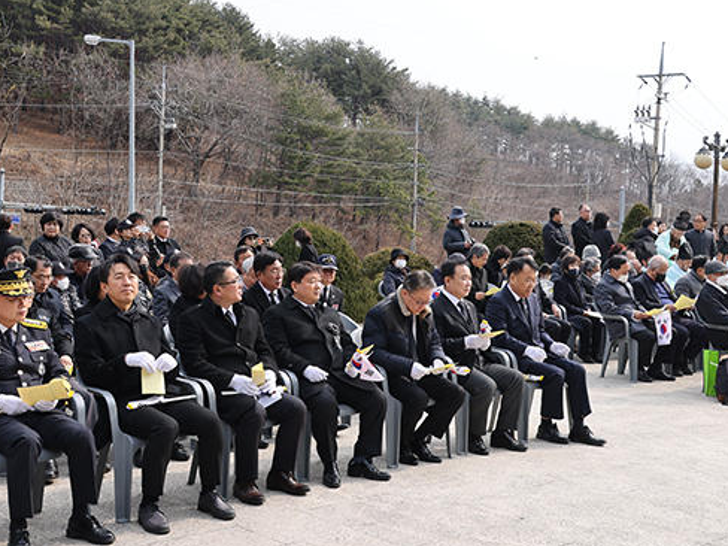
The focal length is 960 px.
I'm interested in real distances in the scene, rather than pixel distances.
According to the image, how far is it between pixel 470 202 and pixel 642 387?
35.6 m

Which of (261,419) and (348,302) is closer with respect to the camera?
(261,419)

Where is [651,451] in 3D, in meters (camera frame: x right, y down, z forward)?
(2.32, 1.44, 7.71)

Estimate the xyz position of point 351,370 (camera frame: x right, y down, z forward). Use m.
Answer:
(-0.09, 0.70, 6.89)

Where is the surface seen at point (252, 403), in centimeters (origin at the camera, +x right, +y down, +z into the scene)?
(-70, 82, 600)

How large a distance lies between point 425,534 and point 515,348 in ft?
10.3

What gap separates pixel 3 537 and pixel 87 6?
38954 mm

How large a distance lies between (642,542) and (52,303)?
520cm

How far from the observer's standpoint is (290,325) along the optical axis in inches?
273

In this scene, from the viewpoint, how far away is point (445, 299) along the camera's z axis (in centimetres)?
787

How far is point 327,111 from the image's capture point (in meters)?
39.1

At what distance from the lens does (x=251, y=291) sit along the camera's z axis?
7.53 meters

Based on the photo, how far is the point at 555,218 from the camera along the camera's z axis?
15081 millimetres

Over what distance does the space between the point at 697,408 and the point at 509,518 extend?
4.80m

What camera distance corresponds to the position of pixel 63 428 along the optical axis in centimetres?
525

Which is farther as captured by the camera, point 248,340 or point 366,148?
point 366,148

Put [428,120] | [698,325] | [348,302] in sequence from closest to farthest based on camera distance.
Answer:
1. [698,325]
2. [348,302]
3. [428,120]

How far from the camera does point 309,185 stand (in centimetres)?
3813

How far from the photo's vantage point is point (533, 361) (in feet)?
27.3

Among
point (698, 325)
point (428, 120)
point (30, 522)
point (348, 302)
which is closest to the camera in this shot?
point (30, 522)

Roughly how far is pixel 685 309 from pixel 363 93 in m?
37.7

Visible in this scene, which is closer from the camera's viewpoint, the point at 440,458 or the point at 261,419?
the point at 261,419

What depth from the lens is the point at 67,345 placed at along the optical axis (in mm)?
7458
